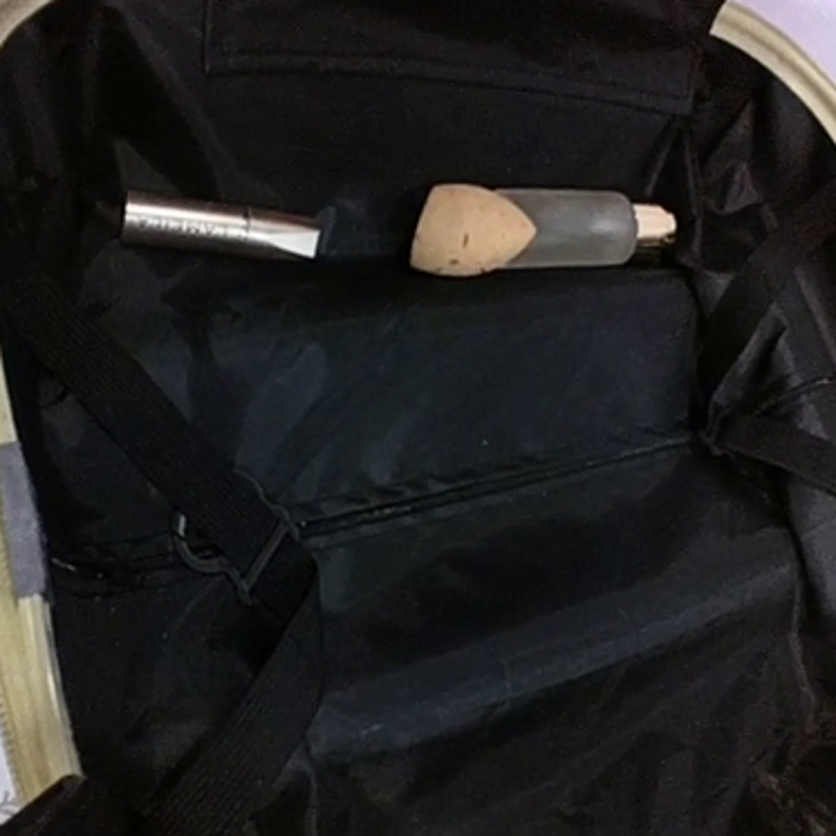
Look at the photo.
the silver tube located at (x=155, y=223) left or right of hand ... Left.
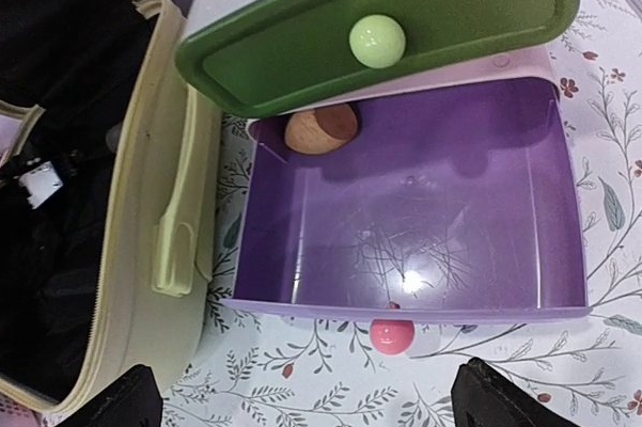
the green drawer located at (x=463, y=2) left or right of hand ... Right.
